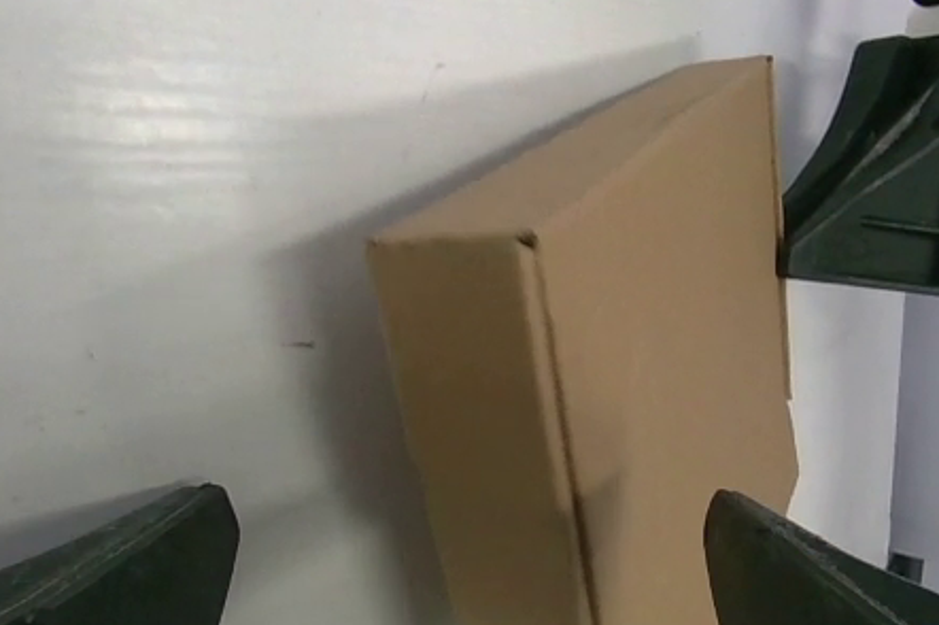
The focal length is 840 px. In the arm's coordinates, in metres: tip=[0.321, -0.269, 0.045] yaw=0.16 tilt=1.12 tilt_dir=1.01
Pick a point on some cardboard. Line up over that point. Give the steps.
Cardboard: pixel (581, 307)
Where the gripper would land: (463, 500)
Offset right in the image ≈ 0.012 m
Offset up in the image ≈ 0.035 m
Image right, in the arm's axes = (cos(yaw), sin(yaw)) = (cos(0.16), sin(0.16)) = (0.987, 0.159)
Image up, in the arm's axes = (-sin(yaw), cos(yaw)) = (-0.159, 0.987)
Move = offset right · image right + offset up · image up = 0.012 · (0.987, 0.159) + 0.035 · (-0.159, 0.987) = (0.006, 0.036) m
Goal = tip + move = (0.321, -0.269) + (0.006, 0.036) = (0.327, -0.233) m
Length of the move = √(0.006² + 0.036²) = 0.036 m
Lined up before the move (within 0.02 m)? 0.036 ≥ 0.02, so no
